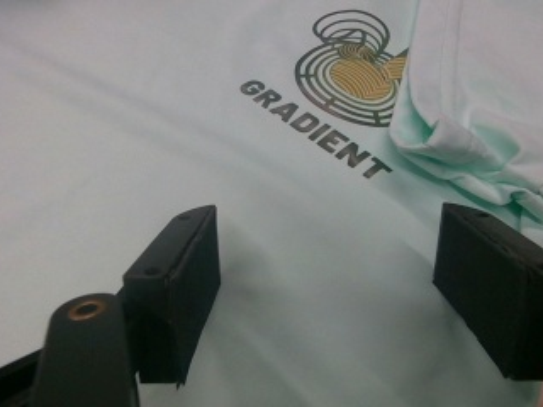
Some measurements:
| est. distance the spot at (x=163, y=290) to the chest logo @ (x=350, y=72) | 12 centimeters |
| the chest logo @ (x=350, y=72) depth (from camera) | 15 centimeters |
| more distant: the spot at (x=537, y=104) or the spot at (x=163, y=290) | the spot at (x=537, y=104) |
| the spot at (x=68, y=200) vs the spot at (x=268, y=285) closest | the spot at (x=268, y=285) |
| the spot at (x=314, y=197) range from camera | 12 centimeters |
